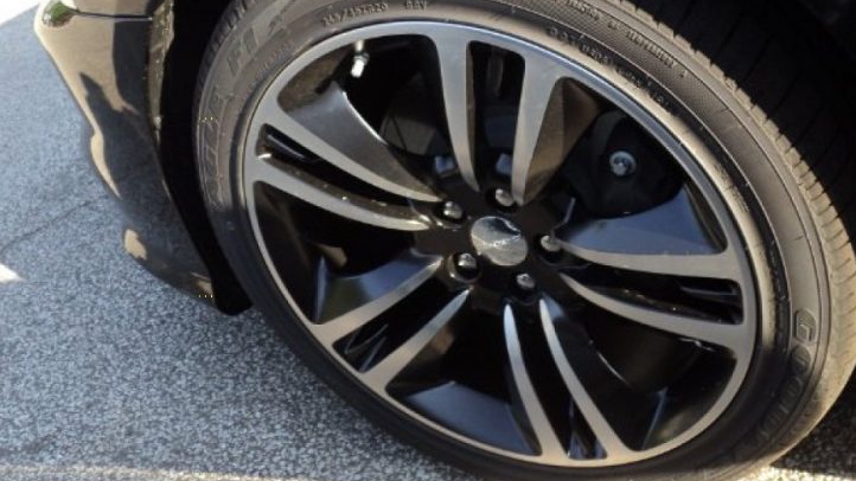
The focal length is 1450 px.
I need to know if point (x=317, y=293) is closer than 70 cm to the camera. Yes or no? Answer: no
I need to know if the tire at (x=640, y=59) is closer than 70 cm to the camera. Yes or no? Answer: no
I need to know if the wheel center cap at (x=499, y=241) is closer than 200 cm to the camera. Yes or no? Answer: yes
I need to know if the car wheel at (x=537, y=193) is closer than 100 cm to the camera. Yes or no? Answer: no
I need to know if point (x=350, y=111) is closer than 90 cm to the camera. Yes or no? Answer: no
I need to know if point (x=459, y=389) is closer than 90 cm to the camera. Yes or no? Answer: no
